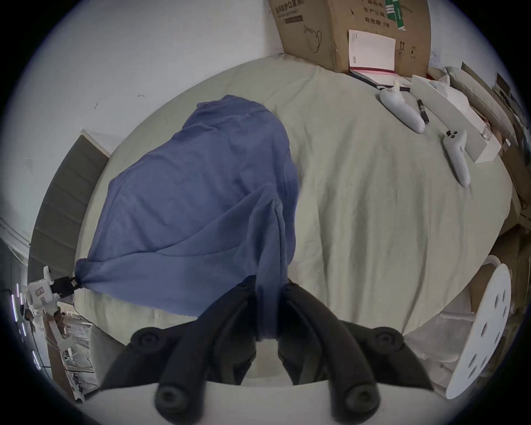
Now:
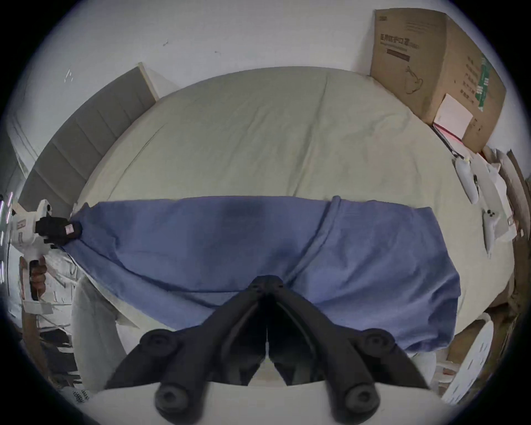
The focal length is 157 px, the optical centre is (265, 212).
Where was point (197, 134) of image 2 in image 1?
hidden
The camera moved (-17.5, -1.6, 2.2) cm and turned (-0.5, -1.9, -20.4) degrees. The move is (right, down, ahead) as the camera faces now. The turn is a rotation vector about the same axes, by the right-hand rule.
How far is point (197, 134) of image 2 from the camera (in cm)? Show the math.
Match in image 1: hidden, so can't triangulate
Estimated depth ≈ 32.8 cm
